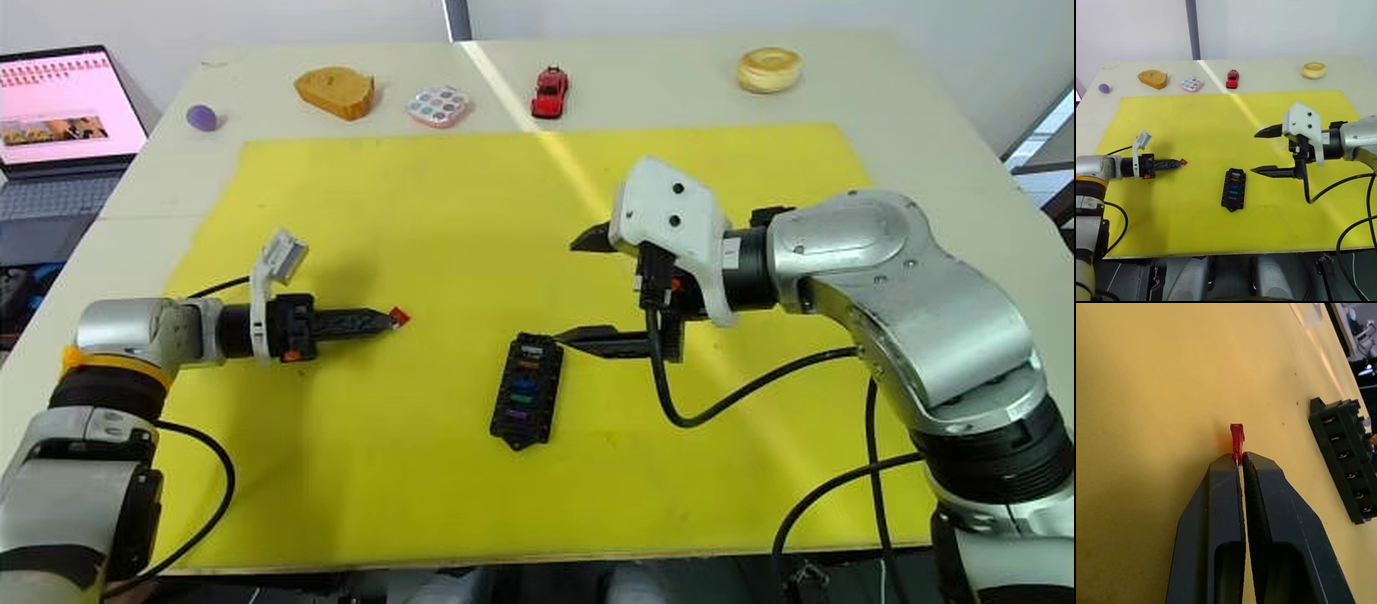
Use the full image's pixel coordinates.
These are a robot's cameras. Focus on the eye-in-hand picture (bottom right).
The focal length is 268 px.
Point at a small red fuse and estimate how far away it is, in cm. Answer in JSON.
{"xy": [1236, 437], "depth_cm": 10.3}
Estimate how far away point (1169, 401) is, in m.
0.092
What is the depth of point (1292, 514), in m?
0.064
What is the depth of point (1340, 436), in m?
0.197
